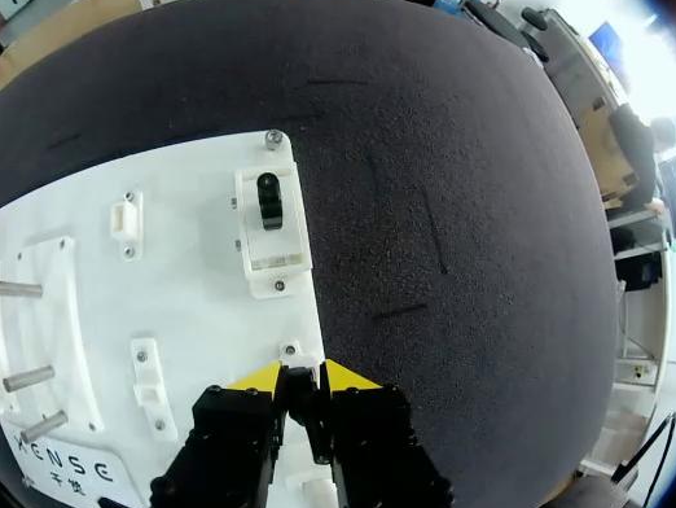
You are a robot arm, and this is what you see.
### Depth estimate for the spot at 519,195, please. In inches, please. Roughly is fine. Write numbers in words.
Eight inches.

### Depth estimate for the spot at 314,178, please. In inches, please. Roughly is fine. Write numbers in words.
Six inches.

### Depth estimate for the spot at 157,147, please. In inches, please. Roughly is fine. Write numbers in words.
Five inches.

